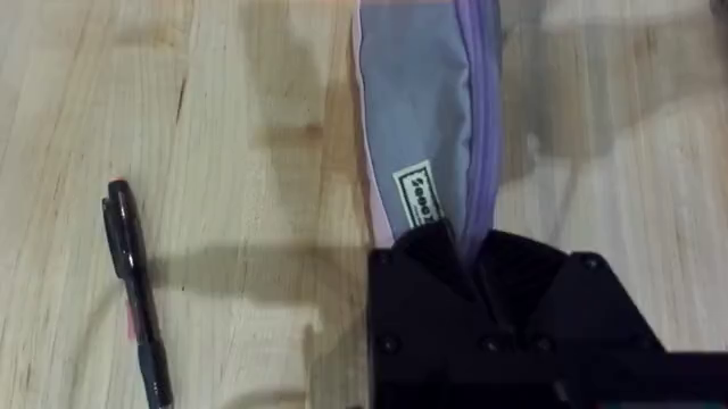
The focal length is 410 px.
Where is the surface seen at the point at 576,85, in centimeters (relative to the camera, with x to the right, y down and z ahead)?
(15.9, -9.1, 30.6)

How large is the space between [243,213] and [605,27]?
0.306m

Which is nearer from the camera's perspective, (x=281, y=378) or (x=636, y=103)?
(x=281, y=378)

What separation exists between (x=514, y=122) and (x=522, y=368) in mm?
225

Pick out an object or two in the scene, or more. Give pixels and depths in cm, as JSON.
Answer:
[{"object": "small white label", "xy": [423, 194], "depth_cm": 19.5}]

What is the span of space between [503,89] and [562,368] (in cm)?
23.7

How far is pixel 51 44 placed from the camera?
0.855ft

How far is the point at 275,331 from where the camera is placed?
240 mm

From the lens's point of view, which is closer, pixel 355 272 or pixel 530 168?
pixel 355 272

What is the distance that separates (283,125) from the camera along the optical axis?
269mm

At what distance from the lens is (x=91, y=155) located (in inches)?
9.79

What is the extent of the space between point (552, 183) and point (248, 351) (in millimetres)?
224

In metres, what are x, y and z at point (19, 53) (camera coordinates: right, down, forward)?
(-0.211, -0.096, 0.257)

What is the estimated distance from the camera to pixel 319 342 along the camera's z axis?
0.241 metres

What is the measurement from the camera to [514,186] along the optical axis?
0.281 metres

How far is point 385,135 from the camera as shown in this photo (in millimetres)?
207

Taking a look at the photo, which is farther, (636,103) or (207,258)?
(636,103)

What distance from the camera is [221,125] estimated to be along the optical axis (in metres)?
0.263
